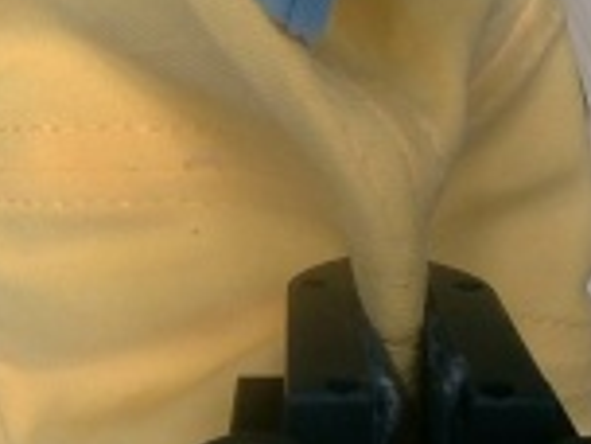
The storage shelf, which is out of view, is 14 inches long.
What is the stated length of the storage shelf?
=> The storage shelf is stated to be 14 inches long.
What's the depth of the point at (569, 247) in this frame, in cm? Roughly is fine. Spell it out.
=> Sixteen centimetres.
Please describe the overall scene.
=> A yellow piece of fabric with visible stitching fills most of the view. A fold of it sits between two black gripper jaws at the bottom of the image. A small part of something blue is visible at the top edge.
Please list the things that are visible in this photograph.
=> Yellow fabric, black gripper jaws, a blue object
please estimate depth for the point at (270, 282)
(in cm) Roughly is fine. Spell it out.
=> Thirteen centimetres.
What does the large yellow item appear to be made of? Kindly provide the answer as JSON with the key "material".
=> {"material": "fabric"}
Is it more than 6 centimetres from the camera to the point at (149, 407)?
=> Yep.
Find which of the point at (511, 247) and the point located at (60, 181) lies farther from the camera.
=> The point at (511, 247).
